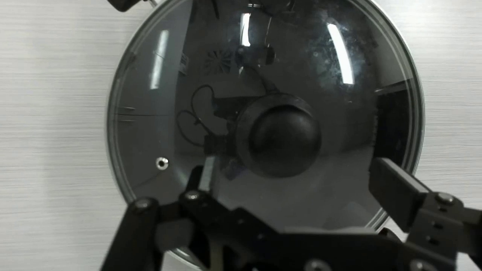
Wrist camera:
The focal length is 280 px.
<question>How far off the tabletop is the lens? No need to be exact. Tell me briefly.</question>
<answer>The lens's height over the tabletop is 33 cm.</answer>
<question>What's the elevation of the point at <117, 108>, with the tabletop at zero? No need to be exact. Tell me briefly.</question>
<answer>The point at <117, 108> is 11 cm above the tabletop.</answer>
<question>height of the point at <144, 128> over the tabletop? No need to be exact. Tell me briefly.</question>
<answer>The point at <144, 128> is 10 cm above the tabletop.</answer>
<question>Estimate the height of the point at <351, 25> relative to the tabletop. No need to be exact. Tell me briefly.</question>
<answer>Relative to the tabletop, the height of the point at <351, 25> is 11 cm.</answer>
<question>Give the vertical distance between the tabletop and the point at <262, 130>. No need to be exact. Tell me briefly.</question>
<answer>Relative to the tabletop, the height of the point at <262, 130> is 15 cm.</answer>
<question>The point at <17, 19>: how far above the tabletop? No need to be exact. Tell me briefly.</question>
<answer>The point at <17, 19> is 0 cm above the tabletop.</answer>
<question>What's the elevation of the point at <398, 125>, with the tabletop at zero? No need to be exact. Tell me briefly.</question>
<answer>Measured up from the tabletop, the point at <398, 125> is at 11 cm.</answer>
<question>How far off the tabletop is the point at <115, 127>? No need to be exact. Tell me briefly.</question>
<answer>Measured up from the tabletop, the point at <115, 127> is at 11 cm.</answer>
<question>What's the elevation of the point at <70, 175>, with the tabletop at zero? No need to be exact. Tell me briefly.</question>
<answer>The point at <70, 175> is 0 cm above the tabletop.</answer>
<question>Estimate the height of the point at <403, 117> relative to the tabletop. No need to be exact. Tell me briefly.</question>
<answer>Measured up from the tabletop, the point at <403, 117> is at 11 cm.</answer>
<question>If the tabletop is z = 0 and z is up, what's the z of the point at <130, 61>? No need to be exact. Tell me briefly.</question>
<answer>Relative to the tabletop, the height of the point at <130, 61> is 10 cm.</answer>
